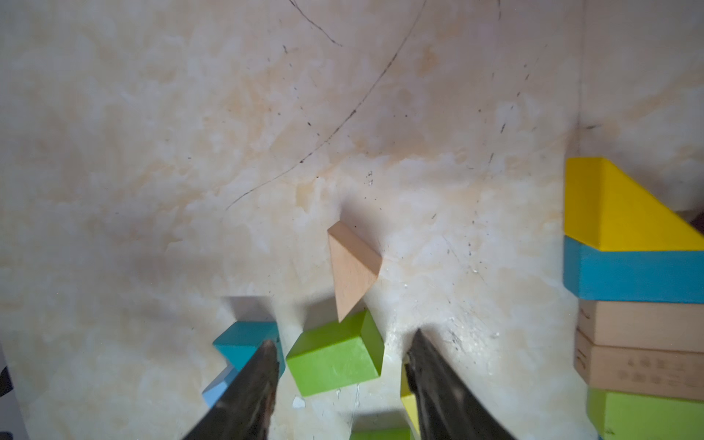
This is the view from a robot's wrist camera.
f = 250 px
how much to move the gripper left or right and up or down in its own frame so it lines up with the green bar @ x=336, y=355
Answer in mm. Left by 6 mm, down by 61 mm.
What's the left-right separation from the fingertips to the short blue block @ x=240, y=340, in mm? Left by 80 mm.
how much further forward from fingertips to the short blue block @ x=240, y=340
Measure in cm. Approx. 6.5 cm.
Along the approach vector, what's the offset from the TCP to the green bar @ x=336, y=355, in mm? Approx. 43 mm.
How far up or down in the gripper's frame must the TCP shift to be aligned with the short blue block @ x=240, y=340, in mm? Down by 77 mm.
